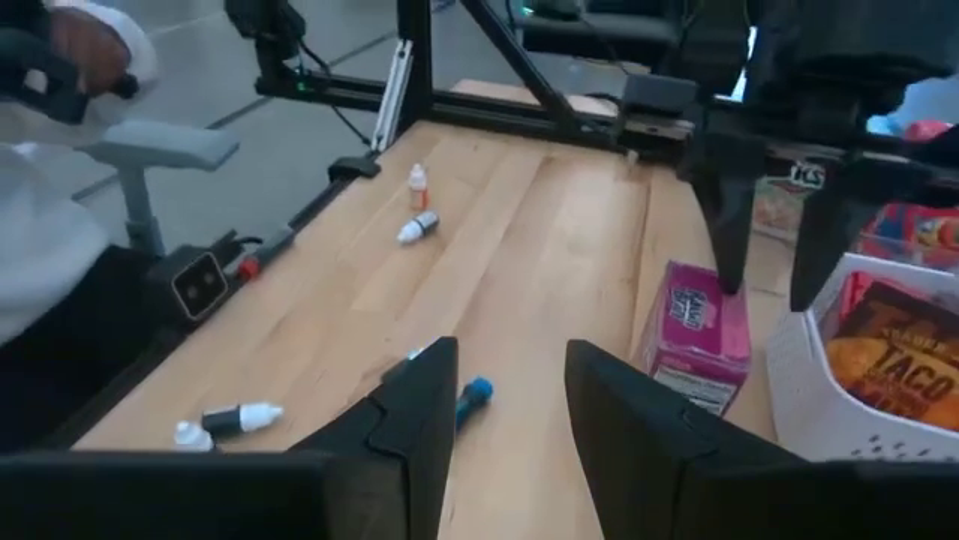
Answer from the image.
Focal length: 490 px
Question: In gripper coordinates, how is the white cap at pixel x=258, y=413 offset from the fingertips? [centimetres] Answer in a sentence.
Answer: Go 15.3 cm to the left, 14.2 cm down and 16.9 cm forward.

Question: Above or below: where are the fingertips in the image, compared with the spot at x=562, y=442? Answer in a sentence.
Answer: In the image, the fingertips are above the spot at x=562, y=442.

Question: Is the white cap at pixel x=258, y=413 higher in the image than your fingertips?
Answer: Nope.

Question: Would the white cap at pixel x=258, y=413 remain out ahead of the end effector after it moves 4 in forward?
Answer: yep

